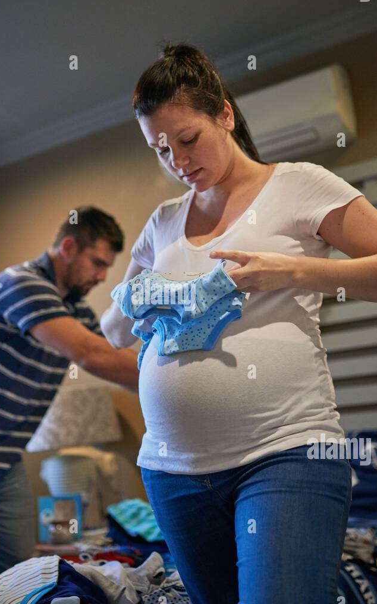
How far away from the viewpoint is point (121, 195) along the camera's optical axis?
3096 mm

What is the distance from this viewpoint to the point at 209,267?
117 cm

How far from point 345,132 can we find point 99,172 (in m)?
1.07

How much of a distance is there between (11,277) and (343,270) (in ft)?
3.48

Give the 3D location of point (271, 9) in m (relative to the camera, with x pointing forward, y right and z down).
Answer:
(2.68, 0.31, -1.10)

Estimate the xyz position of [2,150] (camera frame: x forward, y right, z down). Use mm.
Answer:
(3041, -812, -664)

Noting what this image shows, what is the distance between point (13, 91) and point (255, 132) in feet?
3.26

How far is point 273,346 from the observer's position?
1078 millimetres

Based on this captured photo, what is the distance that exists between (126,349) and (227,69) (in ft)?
5.16

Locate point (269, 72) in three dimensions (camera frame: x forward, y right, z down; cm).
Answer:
(301, 34, -97)

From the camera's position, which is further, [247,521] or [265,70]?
[265,70]

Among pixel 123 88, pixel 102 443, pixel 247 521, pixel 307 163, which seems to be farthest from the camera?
pixel 102 443

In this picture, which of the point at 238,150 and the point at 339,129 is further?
the point at 339,129

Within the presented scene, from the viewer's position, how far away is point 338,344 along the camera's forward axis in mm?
2887

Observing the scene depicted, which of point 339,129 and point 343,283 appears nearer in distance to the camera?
point 343,283

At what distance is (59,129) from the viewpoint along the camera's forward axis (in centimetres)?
301

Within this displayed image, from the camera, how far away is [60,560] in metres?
1.37

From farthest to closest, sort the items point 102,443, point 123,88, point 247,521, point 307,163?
1. point 102,443
2. point 123,88
3. point 307,163
4. point 247,521

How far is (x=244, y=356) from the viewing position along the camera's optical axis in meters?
1.08

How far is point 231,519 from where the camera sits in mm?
1064

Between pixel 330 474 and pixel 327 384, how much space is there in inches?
6.4

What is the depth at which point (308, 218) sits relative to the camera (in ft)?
3.65

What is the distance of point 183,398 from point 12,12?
2.00 metres
